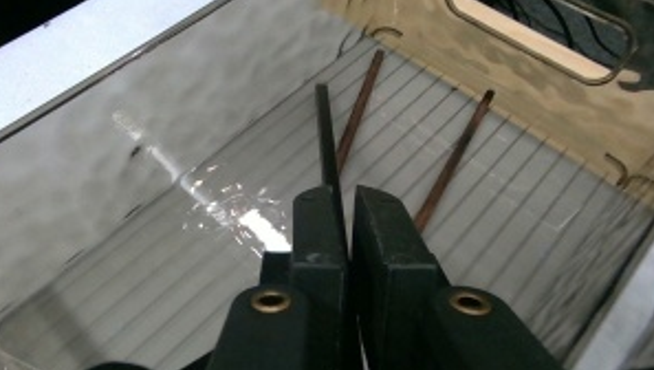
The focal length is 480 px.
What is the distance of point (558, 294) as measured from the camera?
0.187 meters

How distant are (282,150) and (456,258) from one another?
3.58 inches

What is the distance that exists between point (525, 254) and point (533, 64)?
0.301 feet

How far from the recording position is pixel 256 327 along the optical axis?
6.2 cm

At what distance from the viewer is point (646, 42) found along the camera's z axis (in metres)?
0.192

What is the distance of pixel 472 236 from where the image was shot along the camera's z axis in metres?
0.208

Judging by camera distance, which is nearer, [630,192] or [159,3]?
[630,192]

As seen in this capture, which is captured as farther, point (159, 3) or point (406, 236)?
point (159, 3)

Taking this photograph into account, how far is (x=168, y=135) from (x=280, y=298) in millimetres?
142

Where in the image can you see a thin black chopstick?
(327, 146)

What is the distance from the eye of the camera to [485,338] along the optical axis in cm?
6.2

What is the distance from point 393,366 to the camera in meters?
0.077

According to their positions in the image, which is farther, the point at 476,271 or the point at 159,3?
the point at 159,3

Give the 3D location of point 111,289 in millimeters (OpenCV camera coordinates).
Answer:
(-87, 42, 187)

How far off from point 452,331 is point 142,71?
14.2 centimetres

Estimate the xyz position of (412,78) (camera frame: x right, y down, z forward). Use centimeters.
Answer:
(4.5, -5.6, 25.5)

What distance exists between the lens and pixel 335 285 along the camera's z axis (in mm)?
74

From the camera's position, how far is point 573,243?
209mm
